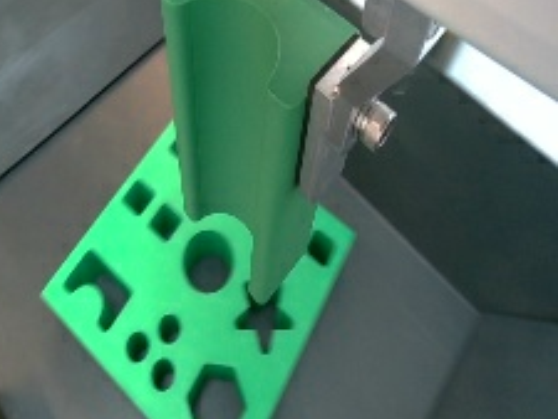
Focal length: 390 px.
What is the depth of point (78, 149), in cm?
50.6
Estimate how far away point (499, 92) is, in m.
0.360
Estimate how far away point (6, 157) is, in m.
0.483
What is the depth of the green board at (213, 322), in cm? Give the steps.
Actual size ≈ 23.6 cm
Opposite edges: (74, 250), (294, 365)
Apparent size = sqrt((294 - 74)^2 + (365 - 250)^2) = 248 px
Distance = focal length * actual size / apparent size = 390 * 23.6 / 248 = 37.1 cm
